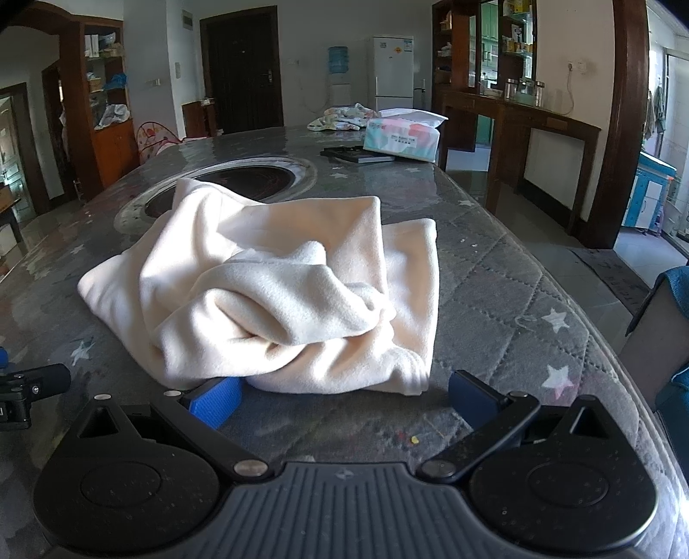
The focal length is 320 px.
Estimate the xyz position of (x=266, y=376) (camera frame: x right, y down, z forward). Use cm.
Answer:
(-3.5, 3.6, 13.9)

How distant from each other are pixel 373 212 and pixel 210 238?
0.345ft

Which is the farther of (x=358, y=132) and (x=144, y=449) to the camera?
(x=358, y=132)

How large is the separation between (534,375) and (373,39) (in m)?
4.097

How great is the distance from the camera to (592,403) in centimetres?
6.7

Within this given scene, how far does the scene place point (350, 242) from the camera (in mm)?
180

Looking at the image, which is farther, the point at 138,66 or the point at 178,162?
the point at 138,66

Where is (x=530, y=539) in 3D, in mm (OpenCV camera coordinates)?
(29, 38, 32)

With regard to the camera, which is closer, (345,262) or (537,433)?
(537,433)

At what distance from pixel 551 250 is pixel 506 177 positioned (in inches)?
45.11

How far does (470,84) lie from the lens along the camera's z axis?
3111mm

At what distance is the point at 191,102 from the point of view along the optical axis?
9.866ft

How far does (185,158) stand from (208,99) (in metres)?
3.589

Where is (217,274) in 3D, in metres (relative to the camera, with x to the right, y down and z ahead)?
(-0.056, -0.010, 0.135)

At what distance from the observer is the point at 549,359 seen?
162mm

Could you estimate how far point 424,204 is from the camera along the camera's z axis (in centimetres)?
33.9

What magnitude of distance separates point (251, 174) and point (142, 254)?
30.6cm

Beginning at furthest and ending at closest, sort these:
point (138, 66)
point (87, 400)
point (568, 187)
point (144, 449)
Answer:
1. point (138, 66)
2. point (568, 187)
3. point (87, 400)
4. point (144, 449)

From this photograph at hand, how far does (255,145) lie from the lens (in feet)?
2.168

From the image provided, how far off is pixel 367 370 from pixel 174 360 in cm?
8.8

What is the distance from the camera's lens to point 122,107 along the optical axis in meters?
2.426

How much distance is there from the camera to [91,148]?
6.980 ft

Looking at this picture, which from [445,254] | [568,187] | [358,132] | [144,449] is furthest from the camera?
[568,187]
